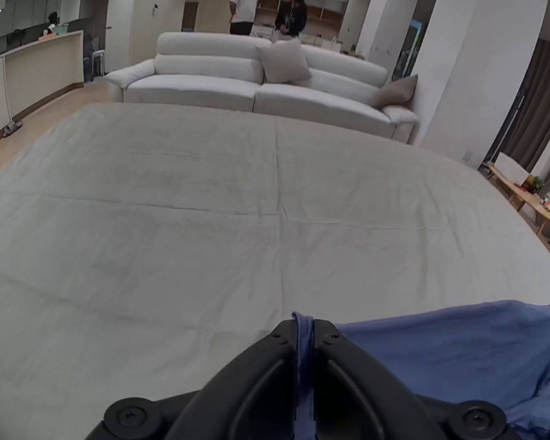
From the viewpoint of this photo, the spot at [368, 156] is 72.6 cm away.
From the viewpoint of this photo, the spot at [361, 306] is 31.9 cm away.
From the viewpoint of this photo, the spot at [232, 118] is 79.4 cm away.
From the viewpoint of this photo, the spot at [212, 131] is 68.3 cm away.
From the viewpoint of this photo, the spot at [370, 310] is 31.6 cm away.
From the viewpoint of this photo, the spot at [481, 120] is 138.4 cm away.
